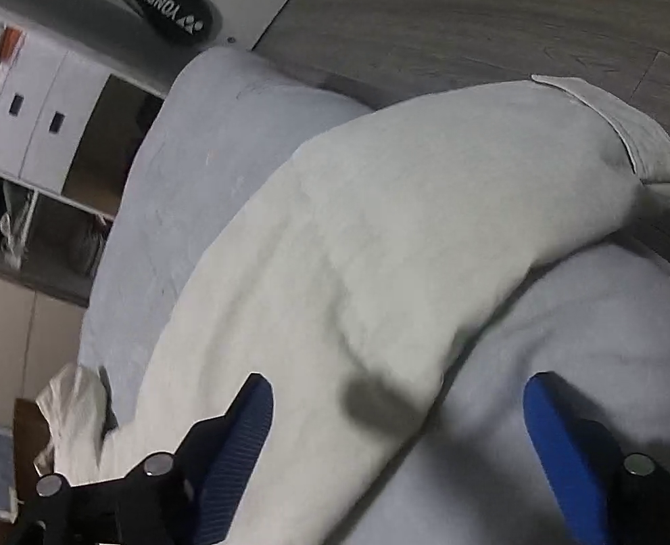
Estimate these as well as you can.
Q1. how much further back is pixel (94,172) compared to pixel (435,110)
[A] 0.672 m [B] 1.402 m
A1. B

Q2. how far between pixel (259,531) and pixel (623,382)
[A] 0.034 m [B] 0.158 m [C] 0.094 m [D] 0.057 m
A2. B

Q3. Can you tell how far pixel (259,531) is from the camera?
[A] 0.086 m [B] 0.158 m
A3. B

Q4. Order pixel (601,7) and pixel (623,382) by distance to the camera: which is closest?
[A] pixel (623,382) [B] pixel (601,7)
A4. A

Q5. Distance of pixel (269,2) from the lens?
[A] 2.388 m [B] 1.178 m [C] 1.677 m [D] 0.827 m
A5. C

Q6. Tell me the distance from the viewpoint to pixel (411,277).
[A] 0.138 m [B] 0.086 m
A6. A

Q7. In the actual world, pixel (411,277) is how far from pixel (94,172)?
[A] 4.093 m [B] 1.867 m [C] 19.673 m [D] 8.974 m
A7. B

